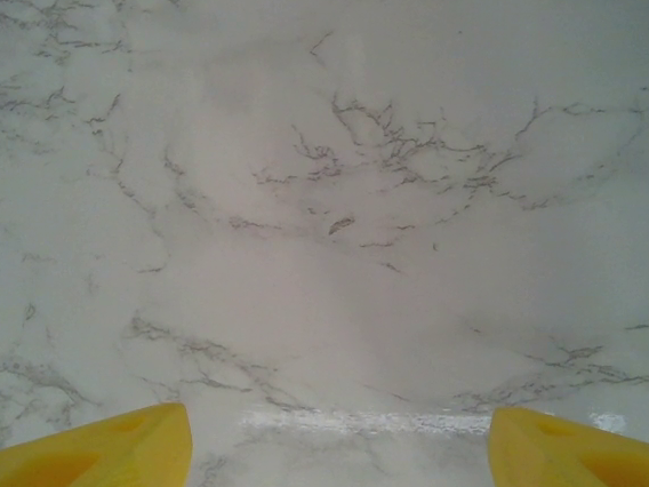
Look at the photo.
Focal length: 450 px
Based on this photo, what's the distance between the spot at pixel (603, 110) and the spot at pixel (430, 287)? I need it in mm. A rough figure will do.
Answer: about 109 millimetres
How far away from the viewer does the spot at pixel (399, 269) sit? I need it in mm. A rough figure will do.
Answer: about 225 millimetres
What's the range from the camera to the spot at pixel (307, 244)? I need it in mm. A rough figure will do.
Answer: about 238 millimetres
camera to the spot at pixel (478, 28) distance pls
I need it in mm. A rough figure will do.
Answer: about 199 millimetres
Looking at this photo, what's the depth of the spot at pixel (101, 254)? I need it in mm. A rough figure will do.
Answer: about 278 millimetres
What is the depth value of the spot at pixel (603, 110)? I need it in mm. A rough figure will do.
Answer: about 189 millimetres
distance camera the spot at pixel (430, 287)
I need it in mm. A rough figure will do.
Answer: about 222 millimetres
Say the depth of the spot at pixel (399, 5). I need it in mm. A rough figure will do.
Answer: about 207 millimetres
